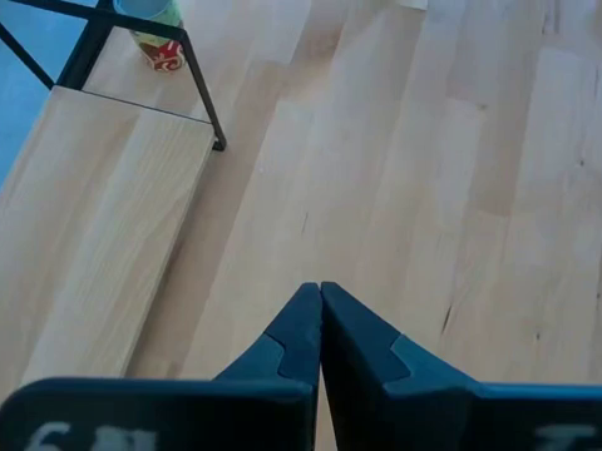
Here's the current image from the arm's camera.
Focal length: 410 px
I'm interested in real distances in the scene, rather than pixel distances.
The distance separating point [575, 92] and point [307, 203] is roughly 34 cm.
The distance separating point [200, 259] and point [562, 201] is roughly 40 cm.
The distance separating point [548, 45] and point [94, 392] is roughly 62 cm.
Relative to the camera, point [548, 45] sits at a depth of 51 cm.
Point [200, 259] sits 43 cm from the camera.
